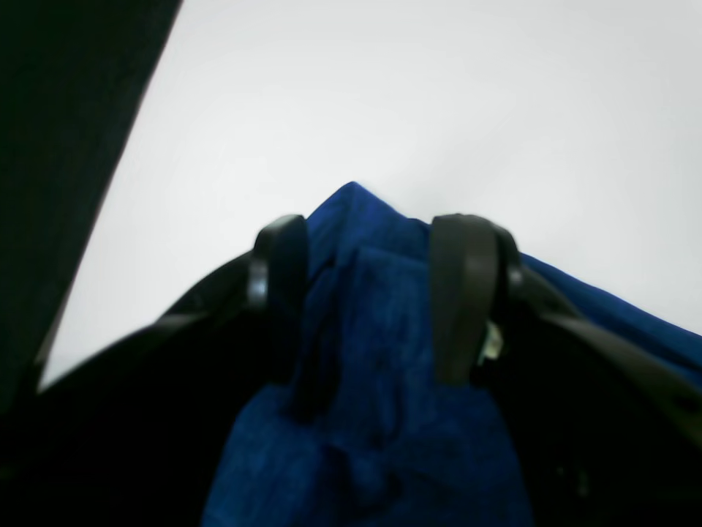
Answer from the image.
blue fabric visible? Answer yes or no.
=> yes
Does pixel (333, 427) lie beyond 70 millimeters of the camera? Answer yes or no.
=> yes
Is pixel (510, 284) nearer to the point the photo was taken from than pixel (346, 372)? Answer yes or no.
=> yes
